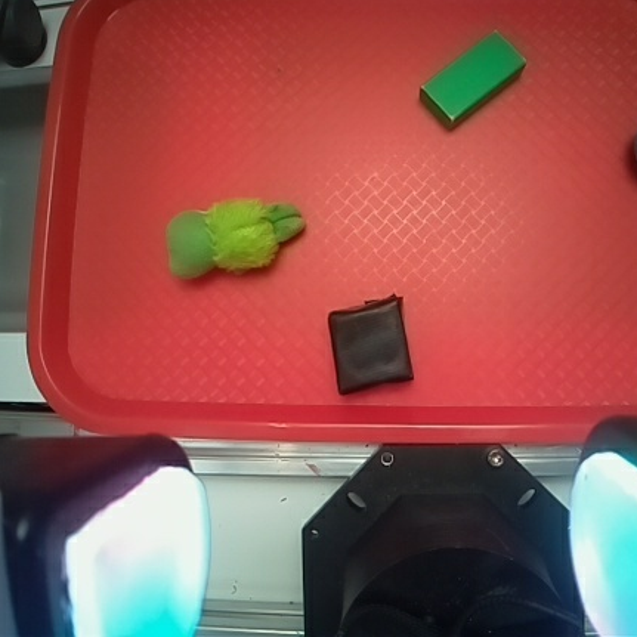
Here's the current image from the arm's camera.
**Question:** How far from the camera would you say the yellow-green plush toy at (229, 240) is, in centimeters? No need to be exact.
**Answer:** ~28 cm

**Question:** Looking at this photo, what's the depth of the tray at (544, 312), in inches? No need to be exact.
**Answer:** ~12 in

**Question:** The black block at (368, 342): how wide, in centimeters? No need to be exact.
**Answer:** ~4 cm

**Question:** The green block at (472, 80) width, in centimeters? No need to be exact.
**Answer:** ~3 cm

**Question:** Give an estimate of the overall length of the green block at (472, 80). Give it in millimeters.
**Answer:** ~69 mm

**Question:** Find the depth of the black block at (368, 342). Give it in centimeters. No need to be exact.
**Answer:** ~28 cm

